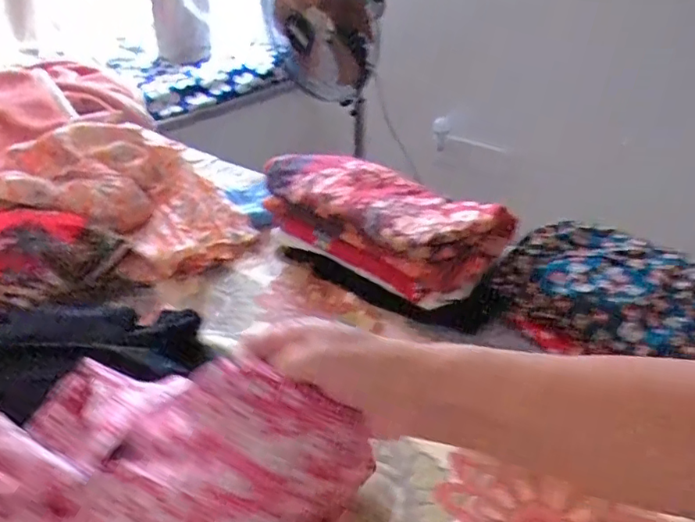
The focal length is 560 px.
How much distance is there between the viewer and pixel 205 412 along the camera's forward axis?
14.59 inches

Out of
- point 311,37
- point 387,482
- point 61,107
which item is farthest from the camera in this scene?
point 311,37

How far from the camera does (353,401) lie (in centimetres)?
35.4

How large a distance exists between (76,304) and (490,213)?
48.0cm

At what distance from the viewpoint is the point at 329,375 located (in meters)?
0.350

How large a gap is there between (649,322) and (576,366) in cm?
23.5

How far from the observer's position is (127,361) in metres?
0.575

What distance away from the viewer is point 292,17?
4.260ft

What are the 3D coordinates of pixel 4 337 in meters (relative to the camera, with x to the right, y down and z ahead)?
(-0.353, 0.078, 0.572)

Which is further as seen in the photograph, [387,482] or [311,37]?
[311,37]

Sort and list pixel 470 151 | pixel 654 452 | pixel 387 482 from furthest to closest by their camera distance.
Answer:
1. pixel 470 151
2. pixel 387 482
3. pixel 654 452

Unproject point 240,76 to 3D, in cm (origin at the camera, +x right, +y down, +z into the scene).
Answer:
(-31.3, -53.6, 162.0)

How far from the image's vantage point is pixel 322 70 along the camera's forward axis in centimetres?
141.7

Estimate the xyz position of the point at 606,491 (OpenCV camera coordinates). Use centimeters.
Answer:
(15.7, 13.9, 33.7)

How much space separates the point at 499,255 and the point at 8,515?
513mm

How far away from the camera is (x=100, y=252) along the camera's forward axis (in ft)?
2.269

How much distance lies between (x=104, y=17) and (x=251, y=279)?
156.2 cm

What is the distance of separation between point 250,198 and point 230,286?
210 mm

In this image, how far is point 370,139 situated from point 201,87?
50.5 cm

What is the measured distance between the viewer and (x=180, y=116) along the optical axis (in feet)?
5.188

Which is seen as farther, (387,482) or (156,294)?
(156,294)

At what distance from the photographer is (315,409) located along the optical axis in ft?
1.145

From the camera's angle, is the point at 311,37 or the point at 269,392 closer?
the point at 269,392
